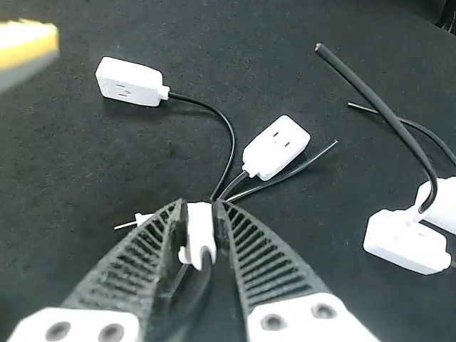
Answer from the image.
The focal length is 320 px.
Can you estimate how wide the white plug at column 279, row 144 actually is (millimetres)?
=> Something like 32 millimetres.
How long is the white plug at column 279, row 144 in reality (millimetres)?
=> Roughly 54 millimetres at its longest.
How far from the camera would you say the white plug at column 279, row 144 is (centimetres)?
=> 24.6 centimetres, roughly.
